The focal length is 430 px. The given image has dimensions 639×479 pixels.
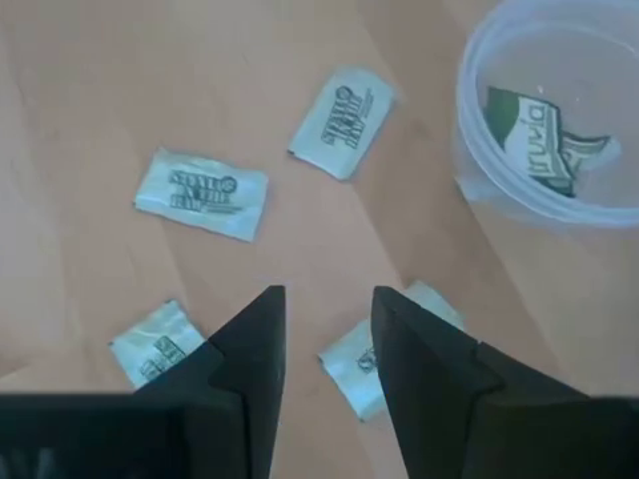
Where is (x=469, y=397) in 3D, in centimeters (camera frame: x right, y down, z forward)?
(2.2, 2.3, 6.4)

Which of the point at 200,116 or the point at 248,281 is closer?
the point at 248,281

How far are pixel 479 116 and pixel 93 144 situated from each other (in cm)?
18.0

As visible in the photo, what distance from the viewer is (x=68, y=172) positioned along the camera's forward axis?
205 millimetres

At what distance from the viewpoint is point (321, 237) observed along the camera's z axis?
0.204 meters

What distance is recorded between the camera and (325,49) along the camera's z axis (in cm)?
23.4

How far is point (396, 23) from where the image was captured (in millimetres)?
241

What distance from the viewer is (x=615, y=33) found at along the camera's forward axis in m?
0.195

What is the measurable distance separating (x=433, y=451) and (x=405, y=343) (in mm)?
20

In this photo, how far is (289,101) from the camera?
223 millimetres

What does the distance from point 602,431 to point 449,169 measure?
0.188 meters

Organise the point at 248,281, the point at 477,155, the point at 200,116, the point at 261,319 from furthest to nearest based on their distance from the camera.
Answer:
1. the point at 200,116
2. the point at 248,281
3. the point at 477,155
4. the point at 261,319

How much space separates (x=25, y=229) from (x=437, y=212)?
19.8 cm

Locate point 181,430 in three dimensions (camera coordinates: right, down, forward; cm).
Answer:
(-1.1, 1.5, 3.4)

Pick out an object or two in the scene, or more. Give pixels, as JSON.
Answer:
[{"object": "sachets", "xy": [373, 359]}]

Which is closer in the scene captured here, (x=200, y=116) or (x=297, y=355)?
(x=297, y=355)

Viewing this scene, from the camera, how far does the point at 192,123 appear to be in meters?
0.216

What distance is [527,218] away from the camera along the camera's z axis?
21.1cm
